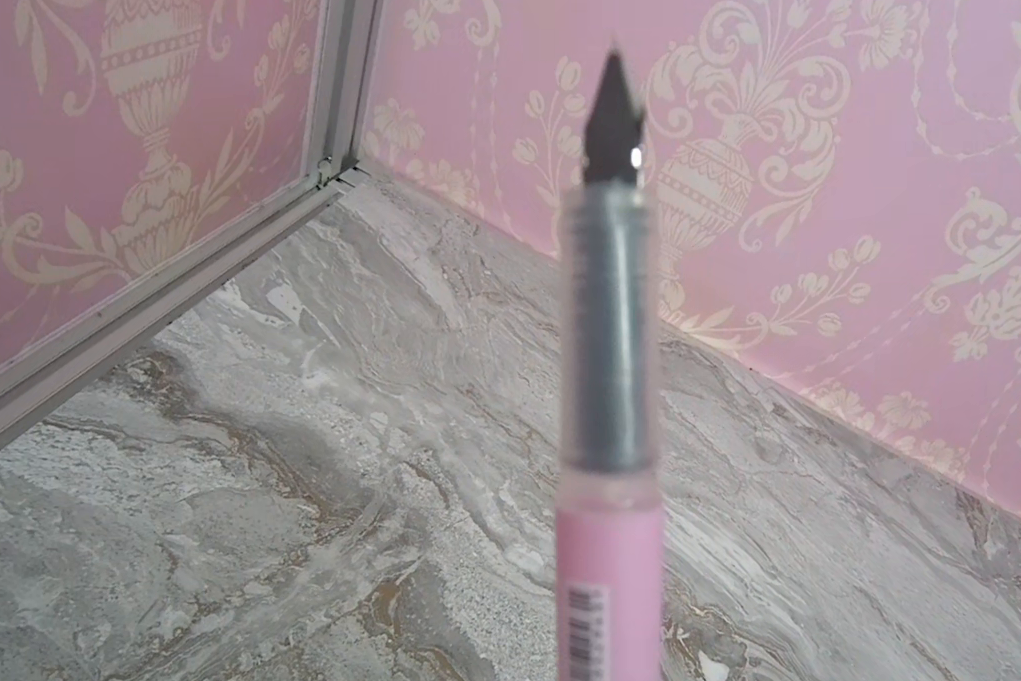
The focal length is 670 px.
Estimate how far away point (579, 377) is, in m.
0.066
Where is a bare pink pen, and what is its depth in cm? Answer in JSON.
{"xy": [609, 505], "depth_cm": 6.6}
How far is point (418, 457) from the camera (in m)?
0.417
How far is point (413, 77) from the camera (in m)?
0.600
